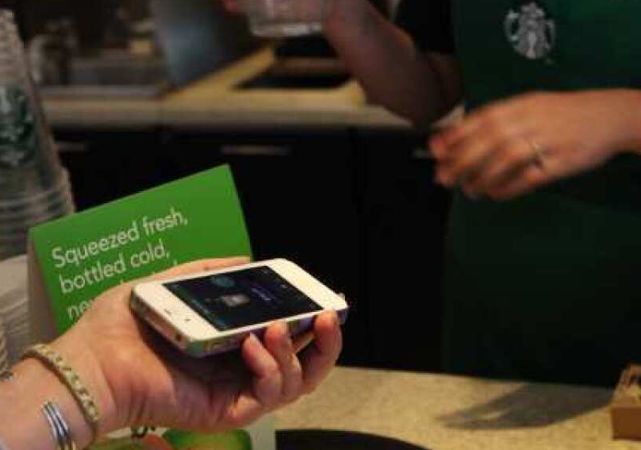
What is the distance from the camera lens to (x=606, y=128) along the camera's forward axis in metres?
1.35

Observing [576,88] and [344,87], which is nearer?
[576,88]

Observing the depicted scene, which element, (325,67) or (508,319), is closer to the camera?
(508,319)

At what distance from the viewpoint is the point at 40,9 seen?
9.55 feet

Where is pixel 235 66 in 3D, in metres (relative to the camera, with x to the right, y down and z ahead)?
(-0.20, -0.37, 3.06)

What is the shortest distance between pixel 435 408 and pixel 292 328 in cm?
42

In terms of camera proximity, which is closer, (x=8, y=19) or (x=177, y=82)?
(x=8, y=19)

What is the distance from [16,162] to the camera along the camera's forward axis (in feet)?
4.47

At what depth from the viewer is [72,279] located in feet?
3.56

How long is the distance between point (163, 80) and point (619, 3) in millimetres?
1468

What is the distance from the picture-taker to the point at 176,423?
1002mm

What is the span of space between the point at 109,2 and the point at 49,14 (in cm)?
16

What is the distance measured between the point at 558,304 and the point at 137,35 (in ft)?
4.93

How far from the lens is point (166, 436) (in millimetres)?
1085

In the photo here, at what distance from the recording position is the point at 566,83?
62.7 inches

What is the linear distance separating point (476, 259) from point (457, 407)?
0.39 metres

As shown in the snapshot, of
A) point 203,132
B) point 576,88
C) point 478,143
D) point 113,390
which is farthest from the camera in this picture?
point 203,132

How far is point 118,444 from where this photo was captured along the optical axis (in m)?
1.07

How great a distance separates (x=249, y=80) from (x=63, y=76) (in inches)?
16.4

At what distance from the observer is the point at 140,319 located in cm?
98

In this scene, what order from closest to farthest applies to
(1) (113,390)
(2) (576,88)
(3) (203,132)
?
(1) (113,390), (2) (576,88), (3) (203,132)

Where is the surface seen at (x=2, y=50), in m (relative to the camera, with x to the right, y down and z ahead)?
(-0.32, -0.18, 1.34)

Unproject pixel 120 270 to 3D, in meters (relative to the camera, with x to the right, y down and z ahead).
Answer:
(-0.17, 0.04, 1.11)
